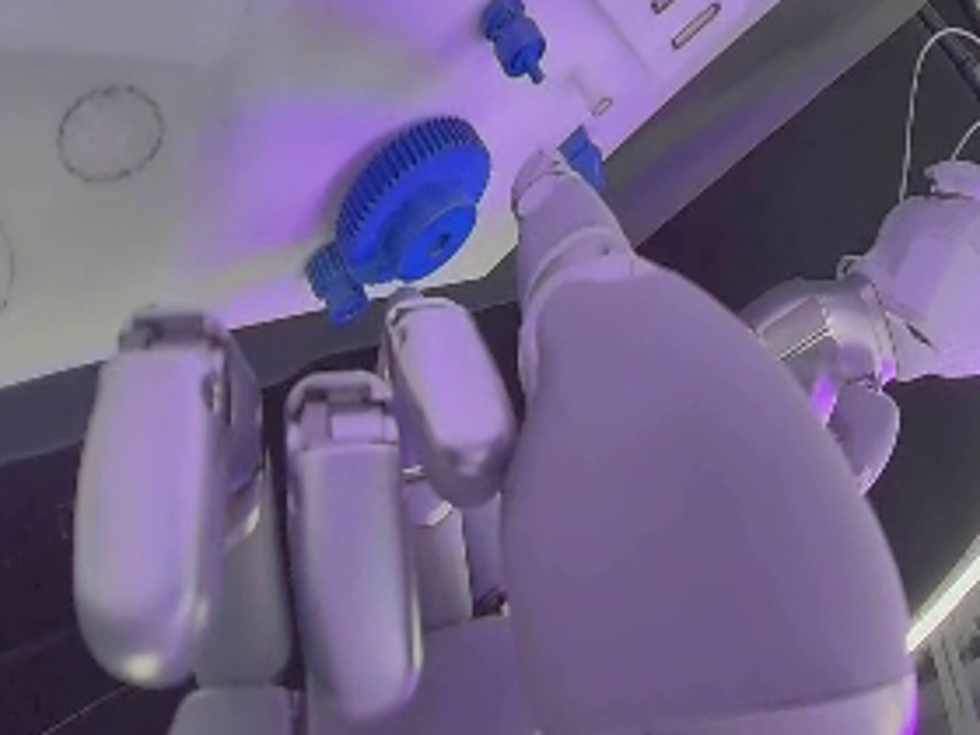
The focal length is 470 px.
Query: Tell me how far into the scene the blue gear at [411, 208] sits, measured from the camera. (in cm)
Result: 14.8
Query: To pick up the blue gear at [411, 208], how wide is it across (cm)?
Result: 5.6
